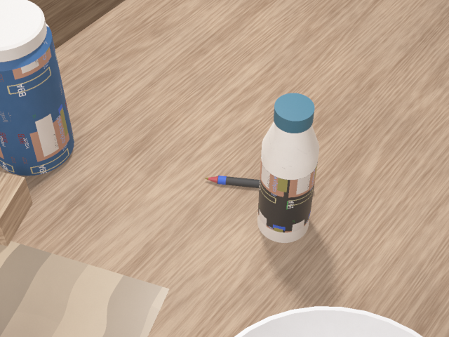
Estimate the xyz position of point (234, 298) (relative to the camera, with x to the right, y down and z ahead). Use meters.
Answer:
(0.008, 0.106, 0.623)

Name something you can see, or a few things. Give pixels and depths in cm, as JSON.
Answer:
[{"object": "bottle", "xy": [287, 170], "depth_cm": 58.8}]

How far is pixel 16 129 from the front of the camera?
65.5 centimetres

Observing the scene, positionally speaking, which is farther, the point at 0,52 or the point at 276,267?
the point at 276,267

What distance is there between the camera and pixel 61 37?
2.25 metres

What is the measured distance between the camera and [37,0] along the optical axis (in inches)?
93.43

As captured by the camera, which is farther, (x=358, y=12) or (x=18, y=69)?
(x=358, y=12)

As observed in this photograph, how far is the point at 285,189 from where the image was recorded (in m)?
0.60

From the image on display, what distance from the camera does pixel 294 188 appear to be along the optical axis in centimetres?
60.4

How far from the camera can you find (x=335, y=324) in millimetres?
540

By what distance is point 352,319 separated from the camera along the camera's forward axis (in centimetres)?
53.4

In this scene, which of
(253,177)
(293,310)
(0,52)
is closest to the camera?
(293,310)

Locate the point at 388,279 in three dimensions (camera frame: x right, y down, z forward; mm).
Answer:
(136, 92, 636)

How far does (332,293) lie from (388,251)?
0.07 m

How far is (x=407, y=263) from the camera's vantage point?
0.65m

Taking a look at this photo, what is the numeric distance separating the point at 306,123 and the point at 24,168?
277 millimetres

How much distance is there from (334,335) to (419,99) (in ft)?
1.06

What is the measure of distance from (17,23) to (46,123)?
0.305ft
